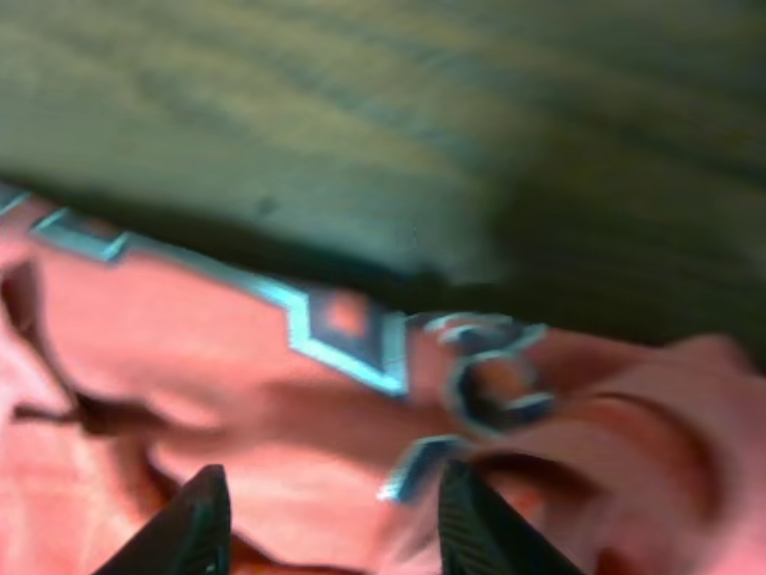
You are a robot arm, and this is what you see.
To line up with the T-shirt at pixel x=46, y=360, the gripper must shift left.
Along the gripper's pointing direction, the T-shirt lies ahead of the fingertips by 5.3 cm.
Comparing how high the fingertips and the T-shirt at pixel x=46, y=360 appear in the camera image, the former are lower.
